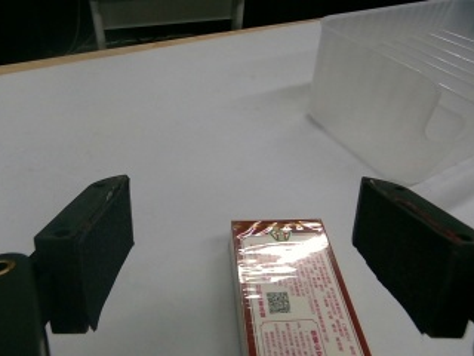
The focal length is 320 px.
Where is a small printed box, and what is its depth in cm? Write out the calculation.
Position in the image: (298, 319)
Edges: (235, 290), (343, 287)
Apparent span = √((343 − 235)² + (290 − 287)²) = 108 px
Real span ≈ 5.8 cm
Depth = focal length × real span / apparent span = 320 × 5.8 / 108 = 17.2 cm
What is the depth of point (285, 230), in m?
0.20
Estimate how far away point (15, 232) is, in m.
0.22
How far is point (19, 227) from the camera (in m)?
0.22
